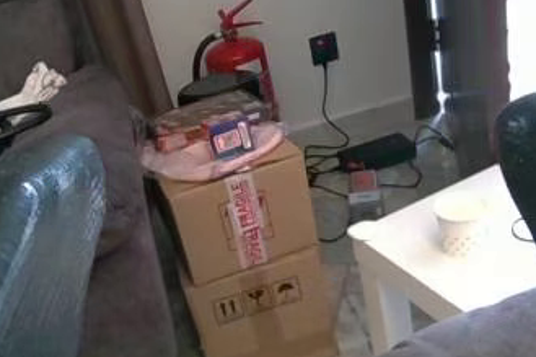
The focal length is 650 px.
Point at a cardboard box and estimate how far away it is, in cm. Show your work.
Position in the image: (263, 320)
Edges: (199, 334), (329, 300)
Size in pixels = √((329 - 199)² + (334 - 300)²) = 134 px
True size ≈ 23.8 cm
Depth = focal length × true size / size in pixels = 650 × 23.8 / 134 = 115.4 cm
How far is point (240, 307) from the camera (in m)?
1.122
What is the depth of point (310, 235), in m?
1.109
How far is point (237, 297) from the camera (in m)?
1.115
